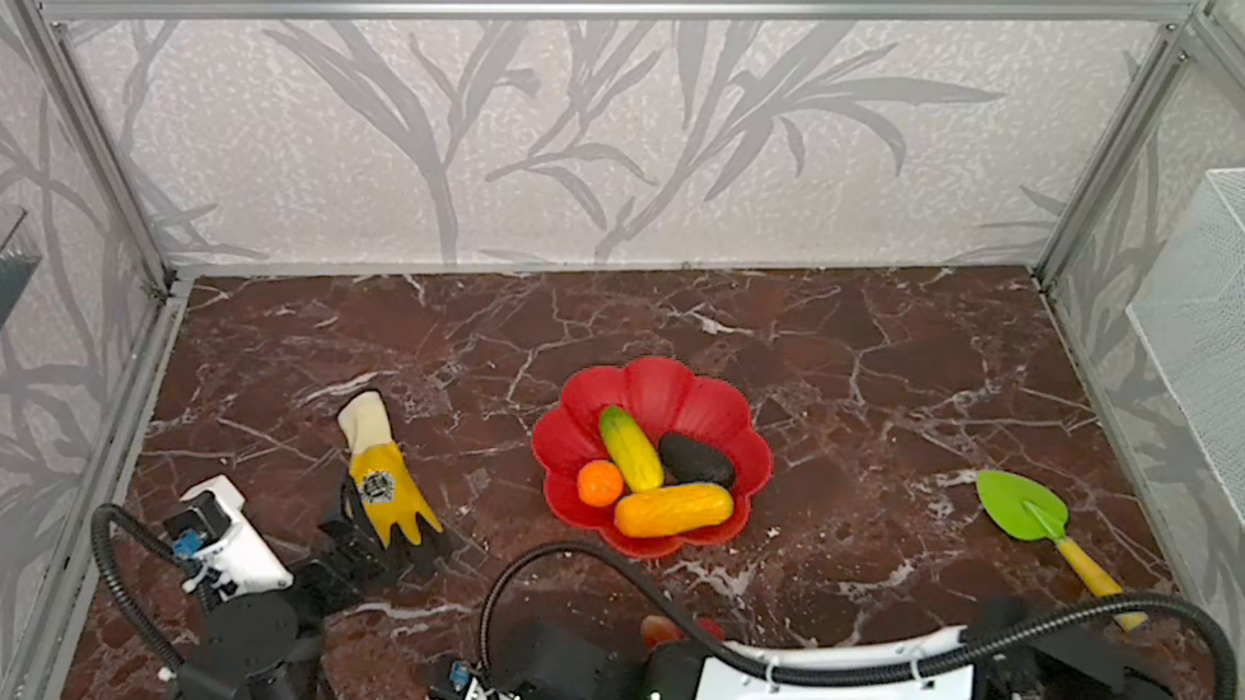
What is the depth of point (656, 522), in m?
0.962
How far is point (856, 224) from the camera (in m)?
1.242
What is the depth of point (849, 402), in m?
1.109
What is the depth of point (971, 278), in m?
1.245
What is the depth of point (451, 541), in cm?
98.3
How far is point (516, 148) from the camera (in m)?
1.139
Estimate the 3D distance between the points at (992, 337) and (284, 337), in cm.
88.5
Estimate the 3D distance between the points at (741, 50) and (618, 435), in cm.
44.9
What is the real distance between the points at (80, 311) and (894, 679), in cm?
98.5
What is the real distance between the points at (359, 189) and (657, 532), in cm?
57.3
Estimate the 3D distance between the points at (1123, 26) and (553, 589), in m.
0.860
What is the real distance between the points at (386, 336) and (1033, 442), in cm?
77.6
